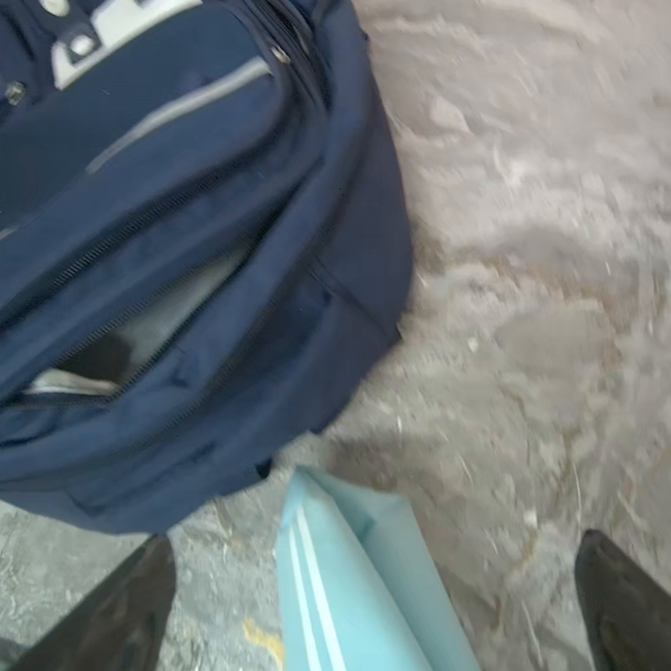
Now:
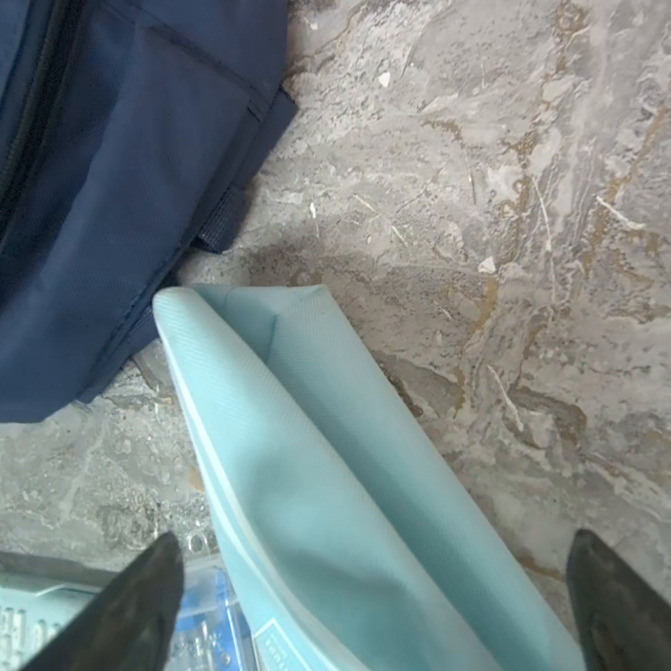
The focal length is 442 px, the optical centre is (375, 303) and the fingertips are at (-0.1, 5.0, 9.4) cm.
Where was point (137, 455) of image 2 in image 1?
[195, 588]
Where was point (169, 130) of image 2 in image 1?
[332, 360]
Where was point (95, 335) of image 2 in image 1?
[214, 485]
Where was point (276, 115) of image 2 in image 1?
[387, 343]
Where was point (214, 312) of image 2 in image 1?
[334, 503]
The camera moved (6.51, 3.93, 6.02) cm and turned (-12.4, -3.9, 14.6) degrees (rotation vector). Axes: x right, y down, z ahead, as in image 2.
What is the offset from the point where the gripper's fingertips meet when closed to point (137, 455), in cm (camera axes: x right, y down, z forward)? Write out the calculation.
Match in image 1: (195, 588)
Lens distortion: small
Corrected for the turn = (195, 588) rotated by (12.4, 3.9, -14.6) degrees = (302, 491)
Shift in x = 302 - 137 = 165 px
Pixels from centre = 302 - 375 = -73 px
Depth = (focal length · move right - pixels from centre · move ahead) / shift = (442 · 6.51 - (-73) · 6.02) / 165 = (2877.42 - (-439.46)) / 165 = 3316.88 / 165 = 20.1 cm
Right of the camera ≈ -10.8 cm
Down from the camera ≈ 6.5 cm
From the fingertips = (right, down, depth) - fingertips = (-10.8, 6.5, 20.1) - (-0.1, 5.0, 9.4) = (-10.7, 1.5, 10.7) cm
Would the fingertips close on that exact spot? no
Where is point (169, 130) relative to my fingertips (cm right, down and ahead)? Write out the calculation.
Match in image 1: (332, 360)
Lens distortion: small
Corrected for the turn = (332, 360) rotated by (12.4, 3.9, -14.6) degrees = (366, 270)
Shift in x = 366 - 169 = 197 px
Pixels from centre = 366 - 375 = -9 px
Depth = (focal length · move right - pixels from centre · move ahead) / shift = (442 · 6.51 - (-9) · 6.02) / 197 = (2877.42 - (-54.18)) / 197 = 2931.6 / 197 = 14.9 cm
Right of the camera ≈ -6.9 cm
Down from the camera ≈ -5.5 cm
From the fingertips = (right, down, depth) - fingertips = (-6.9, -5.5, 14.9) - (-0.1, 5.0, 9.4) = (-6.8, -10.5, 5.5) cm
Would the fingertips close on that exact spot? no
